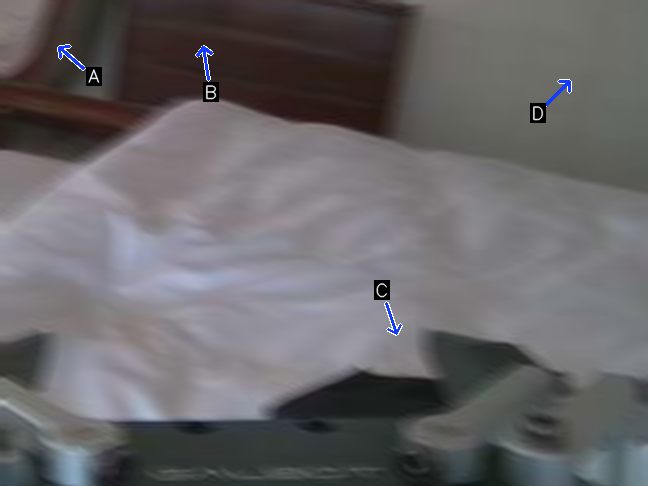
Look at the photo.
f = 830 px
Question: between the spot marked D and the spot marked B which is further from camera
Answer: The spot marked D

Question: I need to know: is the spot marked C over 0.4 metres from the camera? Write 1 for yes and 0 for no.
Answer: 1

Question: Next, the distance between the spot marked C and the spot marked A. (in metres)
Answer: 2.62 metres

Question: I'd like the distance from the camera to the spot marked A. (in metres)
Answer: 3.09 metres

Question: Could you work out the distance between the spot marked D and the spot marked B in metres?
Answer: 1.59 metres

